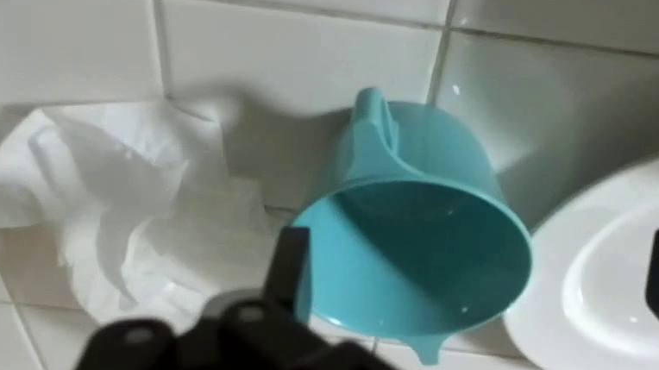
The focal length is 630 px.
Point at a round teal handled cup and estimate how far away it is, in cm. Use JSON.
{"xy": [421, 241], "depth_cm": 28.9}
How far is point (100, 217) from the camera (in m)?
0.29
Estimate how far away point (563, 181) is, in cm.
29.0
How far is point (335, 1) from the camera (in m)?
0.23
